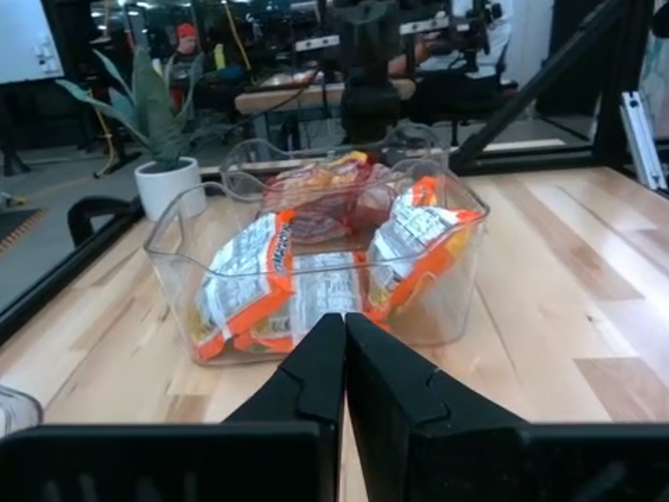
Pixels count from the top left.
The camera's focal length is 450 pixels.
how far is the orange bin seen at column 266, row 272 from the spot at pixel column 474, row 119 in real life Approximately 2.47 meters
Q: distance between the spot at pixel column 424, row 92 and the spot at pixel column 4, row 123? Approximately 4.78 meters
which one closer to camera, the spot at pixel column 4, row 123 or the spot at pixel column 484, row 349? The spot at pixel column 484, row 349
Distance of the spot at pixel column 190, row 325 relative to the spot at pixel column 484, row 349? Approximately 0.25 meters
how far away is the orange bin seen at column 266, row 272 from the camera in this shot Approximately 0.36 meters
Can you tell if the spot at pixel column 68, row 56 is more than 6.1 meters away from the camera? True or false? False
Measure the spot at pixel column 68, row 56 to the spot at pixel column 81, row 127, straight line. Approximately 0.93 meters
